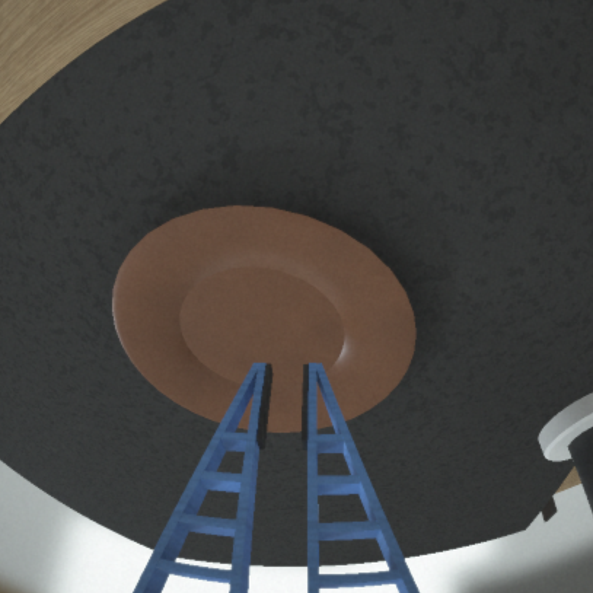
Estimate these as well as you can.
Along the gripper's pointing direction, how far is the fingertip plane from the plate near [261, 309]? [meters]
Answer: 0.051 m
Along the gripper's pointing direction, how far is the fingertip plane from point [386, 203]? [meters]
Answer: 0.053 m
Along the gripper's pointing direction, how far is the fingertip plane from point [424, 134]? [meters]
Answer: 0.052 m
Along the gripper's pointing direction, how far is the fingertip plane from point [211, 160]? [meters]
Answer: 0.054 m
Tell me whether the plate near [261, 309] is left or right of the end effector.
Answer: Left
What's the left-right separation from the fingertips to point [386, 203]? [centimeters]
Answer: 3.7 cm right
